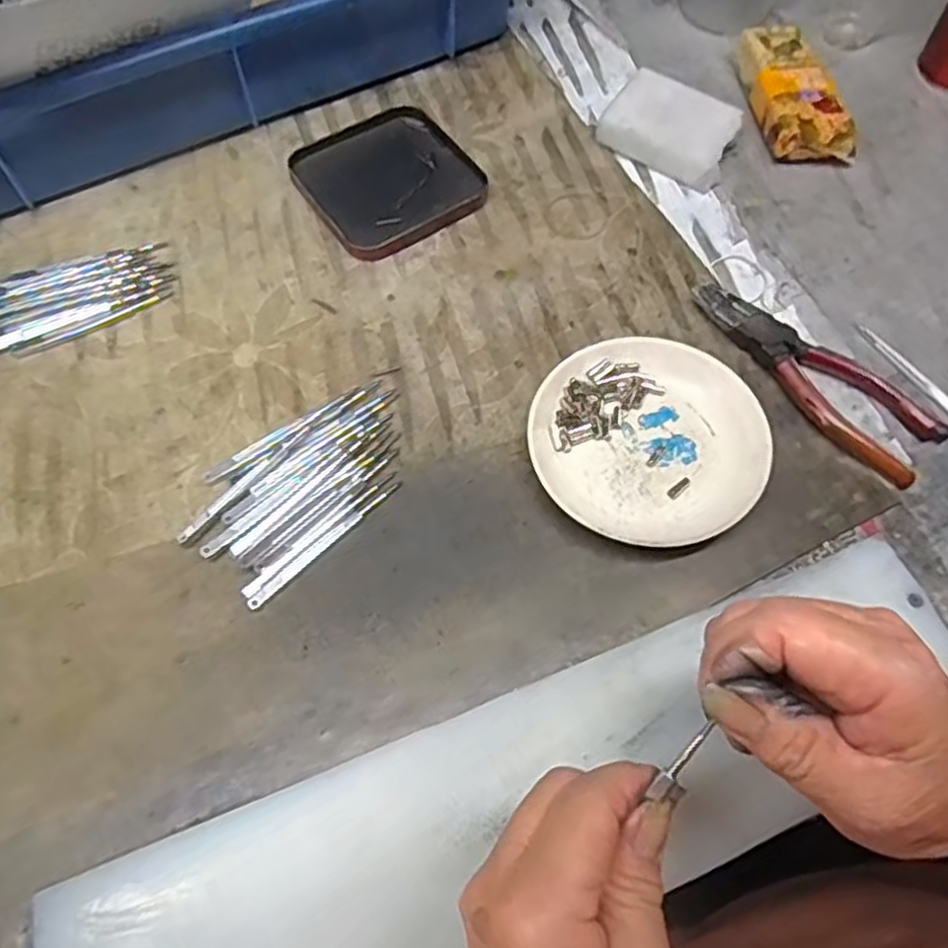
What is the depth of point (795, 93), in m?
0.48
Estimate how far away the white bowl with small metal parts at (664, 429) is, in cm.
38.0
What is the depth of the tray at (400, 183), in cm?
47.7
